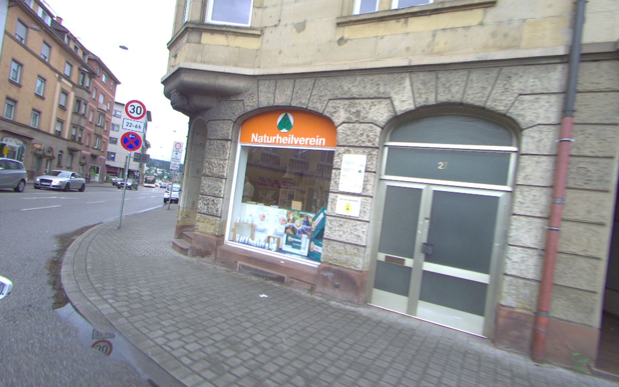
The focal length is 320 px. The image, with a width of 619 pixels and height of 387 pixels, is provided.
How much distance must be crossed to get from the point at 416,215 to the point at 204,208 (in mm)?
4278

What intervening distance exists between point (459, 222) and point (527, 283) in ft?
3.68

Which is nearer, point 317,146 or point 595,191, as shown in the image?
point 595,191

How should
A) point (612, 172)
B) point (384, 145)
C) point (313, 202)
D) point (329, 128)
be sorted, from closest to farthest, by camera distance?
point (612, 172)
point (384, 145)
point (329, 128)
point (313, 202)

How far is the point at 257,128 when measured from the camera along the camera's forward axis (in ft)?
21.3

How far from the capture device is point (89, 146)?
45.3 m

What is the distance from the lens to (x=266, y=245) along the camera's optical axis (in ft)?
21.8

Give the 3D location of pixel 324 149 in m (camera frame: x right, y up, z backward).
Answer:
(0.24, 0.93, -5.81)

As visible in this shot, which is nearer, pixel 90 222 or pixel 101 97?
pixel 90 222

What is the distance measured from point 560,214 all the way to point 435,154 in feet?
5.83

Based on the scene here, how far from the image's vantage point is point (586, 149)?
12.7ft

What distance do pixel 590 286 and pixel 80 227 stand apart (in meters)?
11.7

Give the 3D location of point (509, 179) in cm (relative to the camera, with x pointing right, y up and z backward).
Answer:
(273, 30, -439)

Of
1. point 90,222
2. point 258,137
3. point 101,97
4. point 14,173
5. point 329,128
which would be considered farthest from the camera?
point 101,97

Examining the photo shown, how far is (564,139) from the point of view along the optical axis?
388cm

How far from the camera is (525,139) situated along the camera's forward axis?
165 inches

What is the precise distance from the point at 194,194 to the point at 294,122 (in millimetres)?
3524

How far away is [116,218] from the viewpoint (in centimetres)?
1325

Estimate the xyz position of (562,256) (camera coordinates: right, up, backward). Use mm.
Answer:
(3092, -637, -3912)

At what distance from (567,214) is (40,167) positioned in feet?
149

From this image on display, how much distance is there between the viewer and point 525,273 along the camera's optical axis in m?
4.09

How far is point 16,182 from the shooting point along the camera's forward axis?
16388 millimetres

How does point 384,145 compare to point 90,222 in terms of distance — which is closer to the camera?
point 384,145
